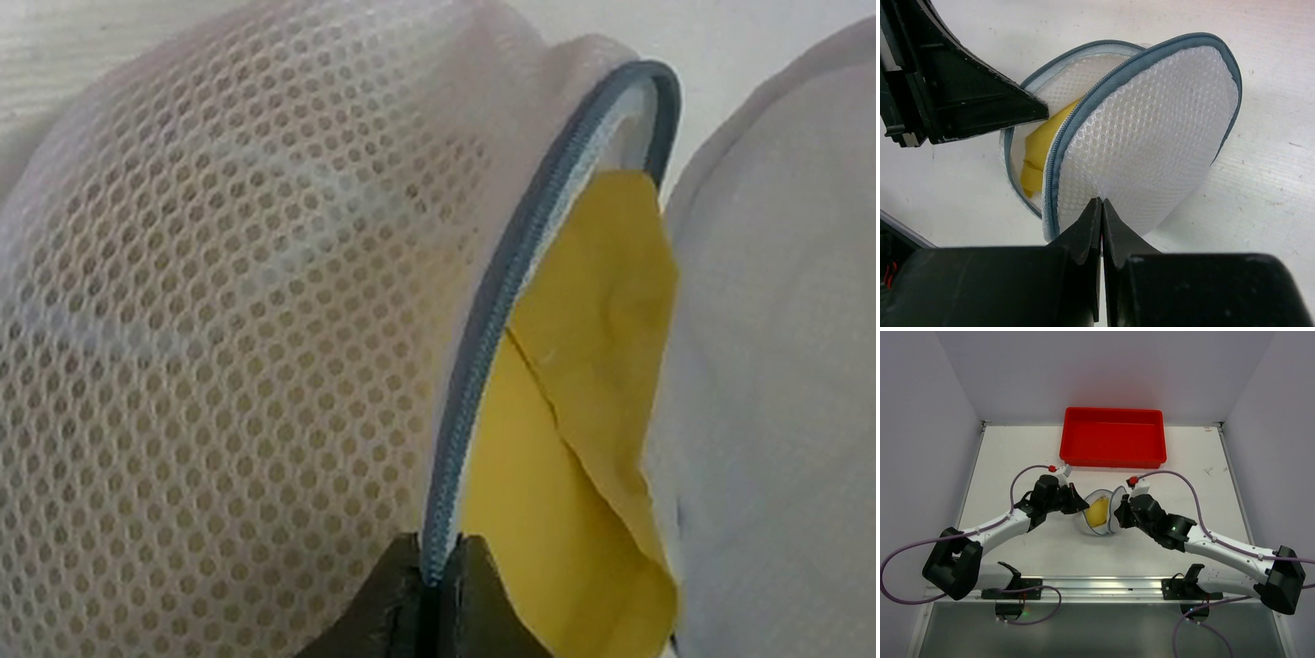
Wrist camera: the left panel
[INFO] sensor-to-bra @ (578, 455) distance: 19.0 cm
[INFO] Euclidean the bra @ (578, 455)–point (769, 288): 5.6 cm
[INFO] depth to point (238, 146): 17.3 cm
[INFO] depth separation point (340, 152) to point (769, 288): 2.9 cm
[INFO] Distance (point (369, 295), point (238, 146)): 3.8 cm
